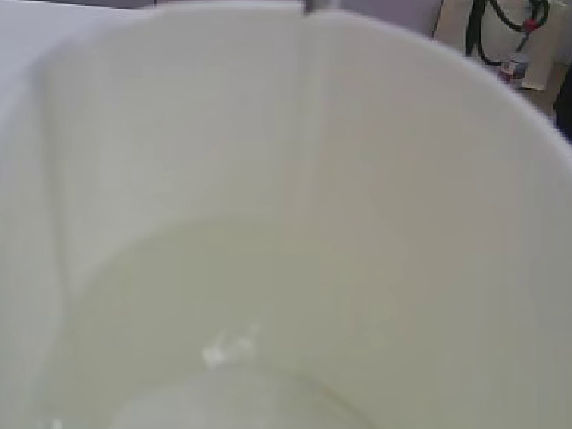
Of the surface at <475, 24> and the surface at <31, 12>, the camera is farther from the surface at <475, 24>.
Looking at the surface at <515, 38> and the surface at <6, 15>, the one further back is the surface at <515, 38>.
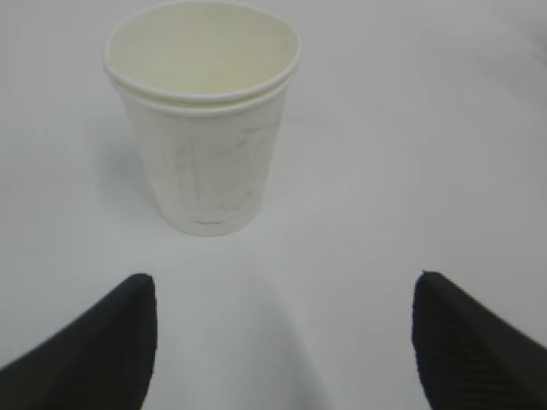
Of the surface at <252, 31> and the surface at <378, 66>, the camera is farther from the surface at <378, 66>.
Looking at the surface at <28, 121> and the surface at <178, 297>, the one further back is the surface at <28, 121>.
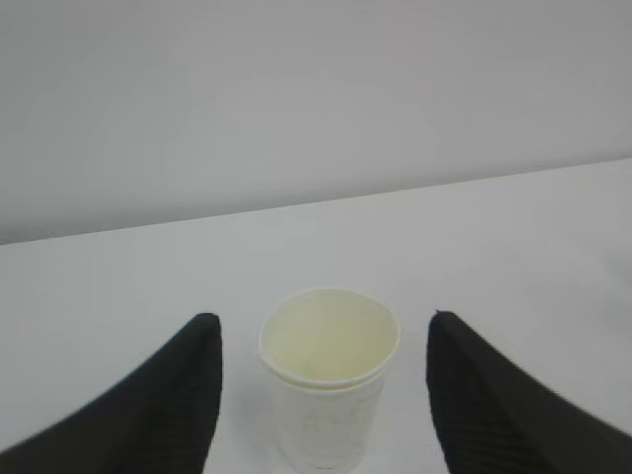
Of the surface at <113, 88> and the surface at <401, 171>, the camera is farther from the surface at <401, 171>.
Looking at the surface at <131, 243> and the surface at <522, 205>, the one further back is the surface at <522, 205>.
